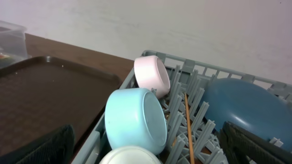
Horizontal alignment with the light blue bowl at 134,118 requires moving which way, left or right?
left
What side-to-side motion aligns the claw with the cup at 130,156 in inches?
0.5 left
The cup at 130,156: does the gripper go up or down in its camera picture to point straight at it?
down
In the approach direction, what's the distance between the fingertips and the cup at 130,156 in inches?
0.9
